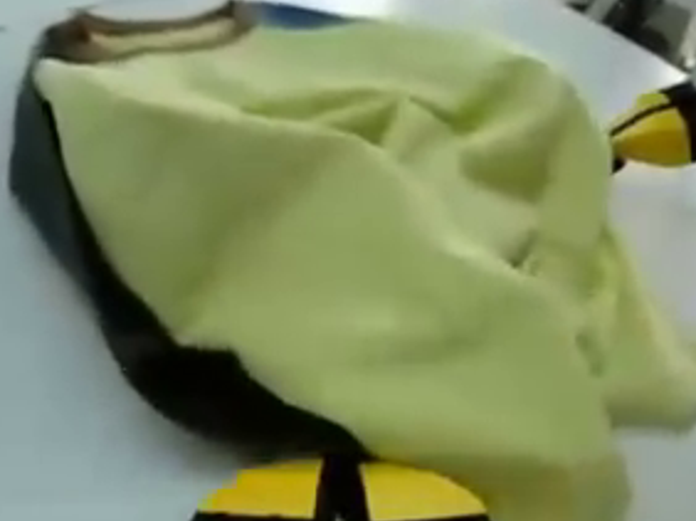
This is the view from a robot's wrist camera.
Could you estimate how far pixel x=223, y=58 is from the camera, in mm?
Around 291 mm.
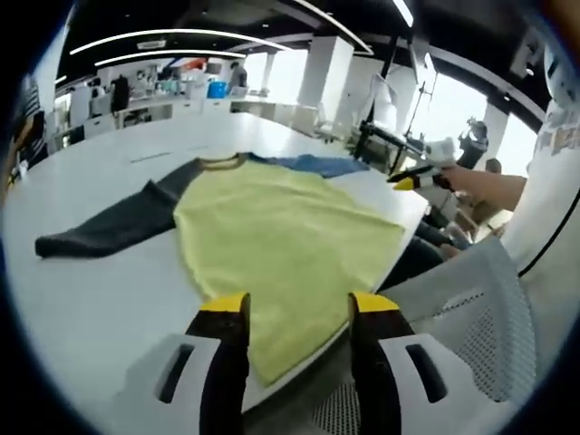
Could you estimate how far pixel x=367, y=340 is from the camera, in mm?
Around 66 mm.
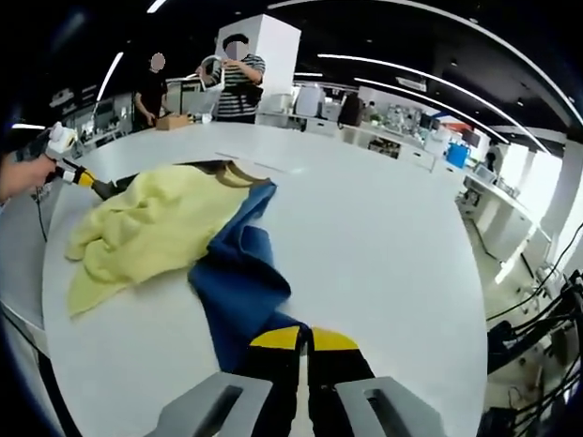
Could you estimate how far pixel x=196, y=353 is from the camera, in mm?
Around 119 mm.
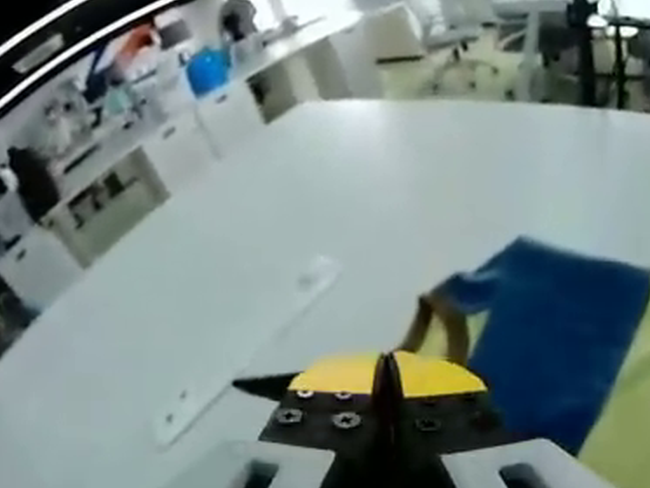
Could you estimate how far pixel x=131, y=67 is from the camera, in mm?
Around 4564 mm.
